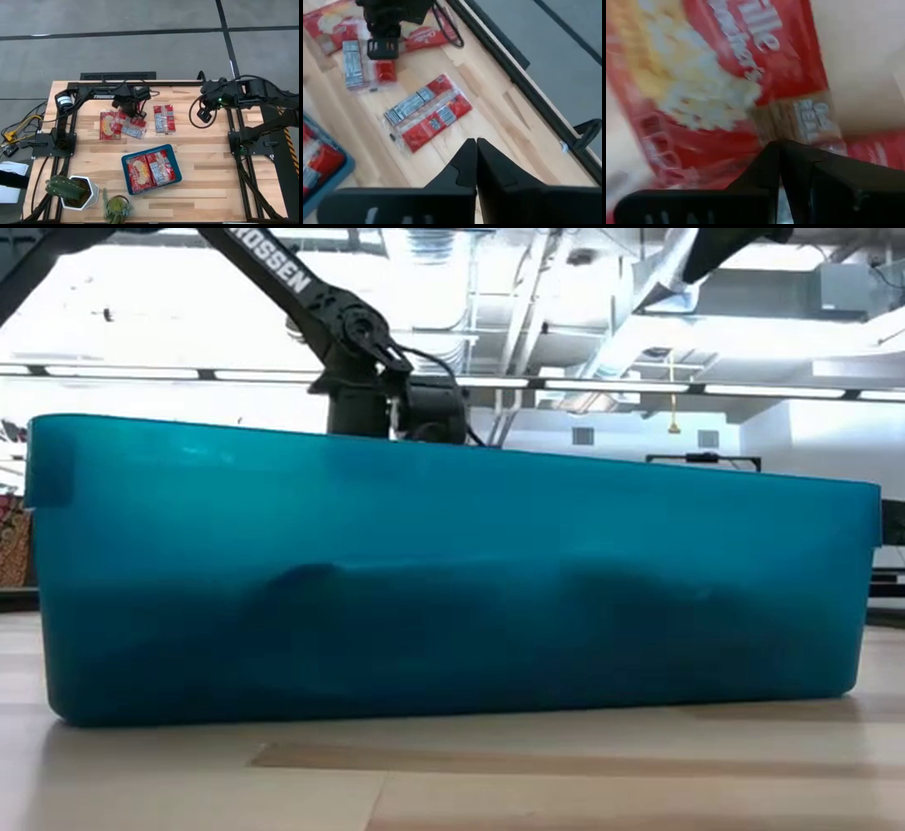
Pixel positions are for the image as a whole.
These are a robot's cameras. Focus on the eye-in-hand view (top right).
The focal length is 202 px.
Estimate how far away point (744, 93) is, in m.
0.10
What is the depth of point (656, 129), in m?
0.11
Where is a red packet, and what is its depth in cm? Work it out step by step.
Position in the image: (715, 81)
Edge pixels: (620, 100), (819, 52)
Apparent size = √((819 - 620)² + (100 - 52)²) = 205 px
True size ≈ 10.2 cm
Distance = focal length · true size / apparent size = 202 · 10.2 / 205 = 10.1 cm
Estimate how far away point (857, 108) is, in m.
0.10
